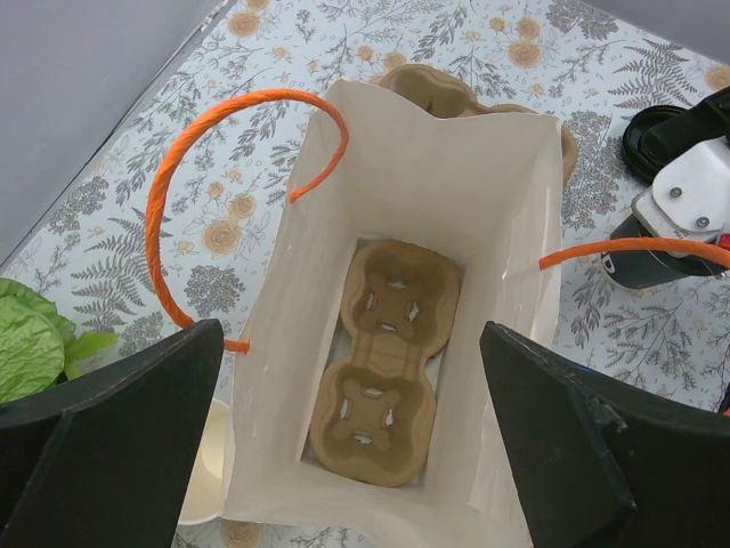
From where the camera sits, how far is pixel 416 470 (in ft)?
1.25

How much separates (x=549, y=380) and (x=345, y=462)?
312 millimetres

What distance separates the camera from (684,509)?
0.200 feet

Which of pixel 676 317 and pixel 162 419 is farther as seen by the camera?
pixel 676 317

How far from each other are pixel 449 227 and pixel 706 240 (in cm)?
16.8

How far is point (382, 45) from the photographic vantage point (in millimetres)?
556

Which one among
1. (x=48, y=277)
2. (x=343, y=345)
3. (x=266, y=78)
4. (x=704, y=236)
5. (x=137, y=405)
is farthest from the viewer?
(x=266, y=78)

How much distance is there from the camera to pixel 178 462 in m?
0.12

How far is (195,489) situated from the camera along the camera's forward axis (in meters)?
0.37

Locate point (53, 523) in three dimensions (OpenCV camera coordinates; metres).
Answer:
(-0.048, 0.039, 0.070)

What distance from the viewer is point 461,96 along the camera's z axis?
466mm

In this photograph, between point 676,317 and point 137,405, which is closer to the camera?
point 137,405

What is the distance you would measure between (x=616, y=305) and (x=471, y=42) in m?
0.36

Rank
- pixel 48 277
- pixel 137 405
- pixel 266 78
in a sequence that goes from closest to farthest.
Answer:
pixel 137 405 < pixel 48 277 < pixel 266 78

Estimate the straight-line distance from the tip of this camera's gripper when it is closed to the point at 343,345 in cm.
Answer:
29.7

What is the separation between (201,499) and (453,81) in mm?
456

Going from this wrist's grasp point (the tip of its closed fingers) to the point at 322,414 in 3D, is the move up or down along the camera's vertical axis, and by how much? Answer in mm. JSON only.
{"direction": "down", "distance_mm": 100}

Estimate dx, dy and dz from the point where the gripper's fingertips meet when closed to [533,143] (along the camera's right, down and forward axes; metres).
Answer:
(0.091, -0.087, 0.077)

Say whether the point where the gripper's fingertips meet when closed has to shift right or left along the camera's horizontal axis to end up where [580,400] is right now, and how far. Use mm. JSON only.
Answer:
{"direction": "right", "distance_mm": 45}

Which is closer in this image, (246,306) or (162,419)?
(162,419)

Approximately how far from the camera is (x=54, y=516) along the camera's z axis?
0.07 m

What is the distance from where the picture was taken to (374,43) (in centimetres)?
55.7

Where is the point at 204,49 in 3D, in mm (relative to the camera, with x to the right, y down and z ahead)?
(-191, -288, 559)

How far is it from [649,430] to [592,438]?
0.02m

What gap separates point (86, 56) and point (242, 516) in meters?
0.50

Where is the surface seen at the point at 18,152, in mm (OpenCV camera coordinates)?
(-350, -130, 459)

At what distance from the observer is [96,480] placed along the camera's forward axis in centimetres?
7.8
